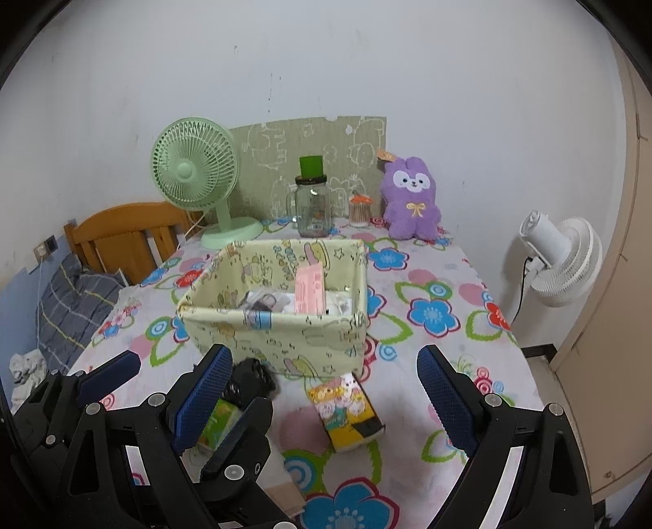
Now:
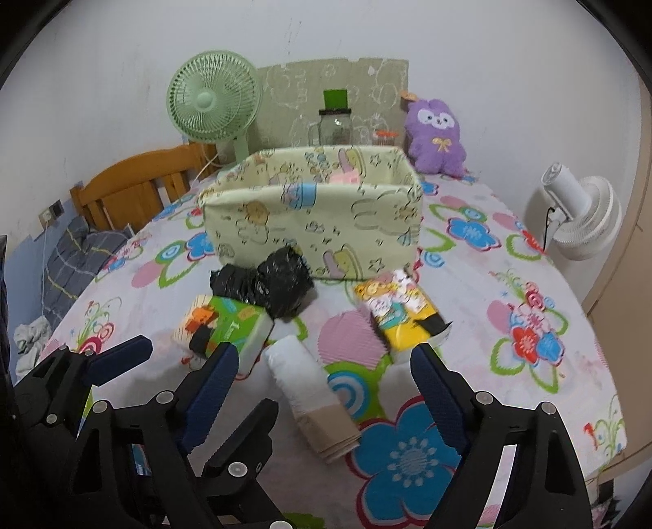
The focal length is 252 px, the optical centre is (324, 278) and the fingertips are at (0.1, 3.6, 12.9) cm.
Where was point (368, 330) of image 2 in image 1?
[319, 424]
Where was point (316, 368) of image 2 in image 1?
[275, 456]
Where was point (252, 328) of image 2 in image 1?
[226, 423]
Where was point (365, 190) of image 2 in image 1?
[312, 321]
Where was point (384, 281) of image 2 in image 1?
[332, 386]
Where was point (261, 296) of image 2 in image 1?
[234, 394]
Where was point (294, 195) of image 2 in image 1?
[253, 321]
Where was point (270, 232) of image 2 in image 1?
[238, 342]
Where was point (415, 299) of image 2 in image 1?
[357, 403]
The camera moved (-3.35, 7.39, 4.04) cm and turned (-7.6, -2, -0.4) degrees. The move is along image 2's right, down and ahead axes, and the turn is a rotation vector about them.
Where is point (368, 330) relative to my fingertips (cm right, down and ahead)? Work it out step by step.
Match in image 1: (319, 424)
Lens distortion: too large to triangulate
Depth by eye ≈ 20.0 cm
Right of the camera ≈ 3.7 cm
Down from the camera ≈ 4.2 cm
From the fingertips = (right, down, depth) − fingertips = (3.7, 4.2, 20.0) − (0.1, 3.6, 12.9) = (3.6, 0.6, 7.1) cm
Between the fingers? no
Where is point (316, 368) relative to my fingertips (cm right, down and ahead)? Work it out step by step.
Match in image 1: (275, 456)
Lens distortion: too large to triangulate
Depth by eye ≈ 16.3 cm
Right of the camera ≈ -0.5 cm
Down from the camera ≈ 6.1 cm
From the fingertips = (right, down, depth) − fingertips = (-0.5, 6.1, 16.3) − (0.1, 3.6, 12.9) = (-0.6, 2.5, 3.4) cm
Between the fingers? no
